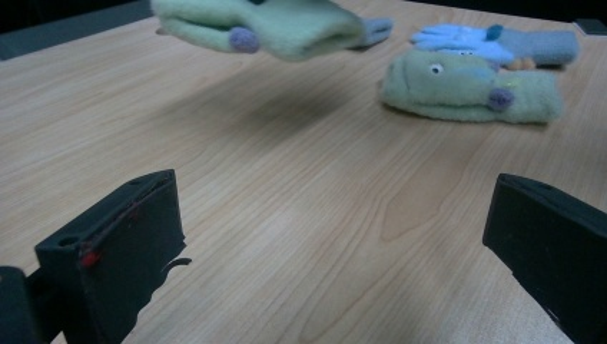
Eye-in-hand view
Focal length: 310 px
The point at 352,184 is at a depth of 18 cm.
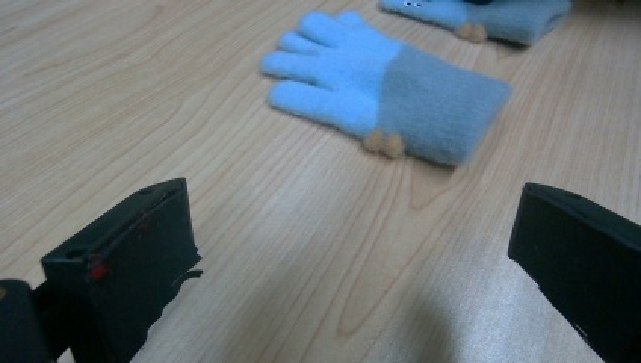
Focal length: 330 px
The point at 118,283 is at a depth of 6 cm.
